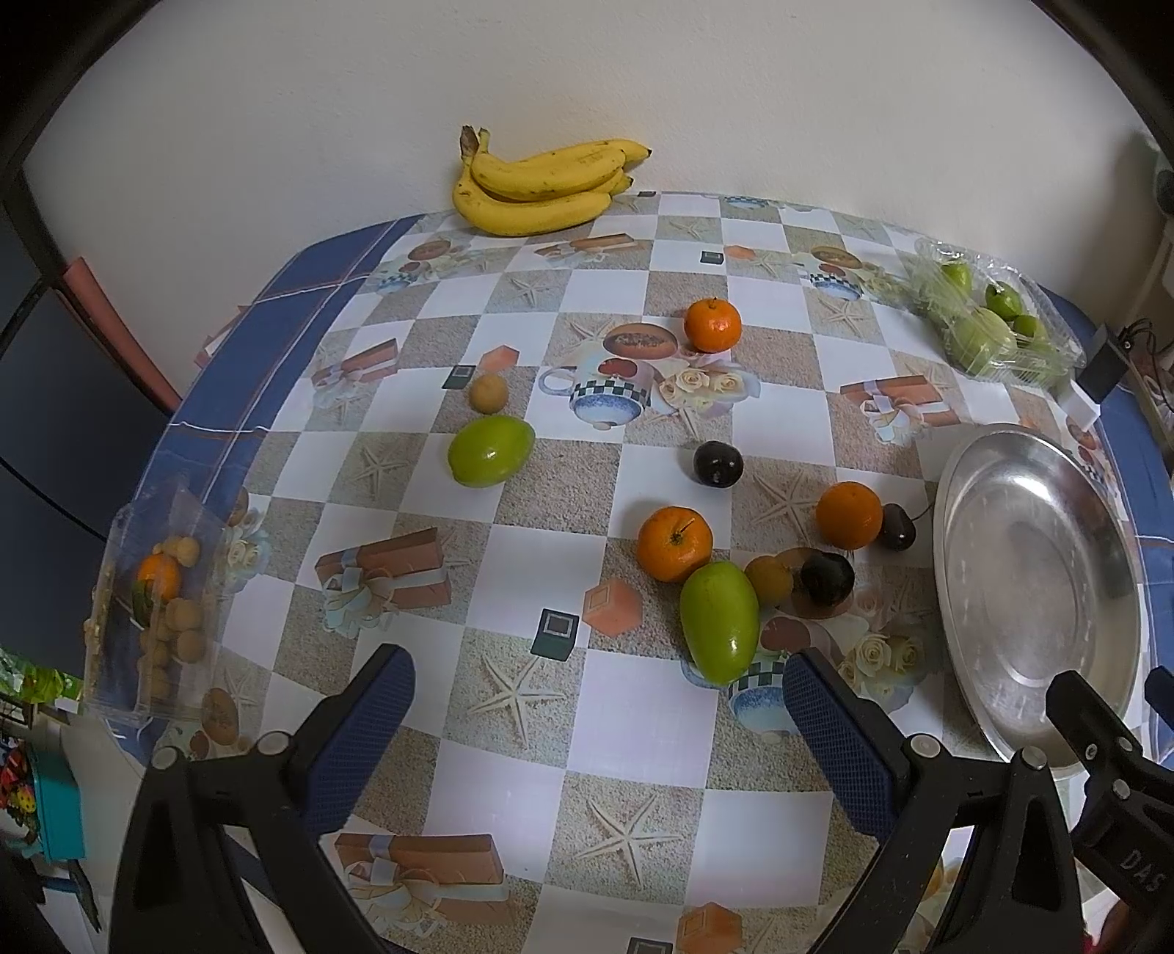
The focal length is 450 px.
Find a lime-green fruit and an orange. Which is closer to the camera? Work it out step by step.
Lime-green fruit: pixel (491, 448), depth ≈ 24.2 cm
Orange: pixel (850, 514), depth ≈ 20.3 cm
Depths: 20.3 < 24.2
Closer to the camera: orange
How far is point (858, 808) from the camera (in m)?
0.065
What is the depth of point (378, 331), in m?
0.360
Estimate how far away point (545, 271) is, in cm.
36.3
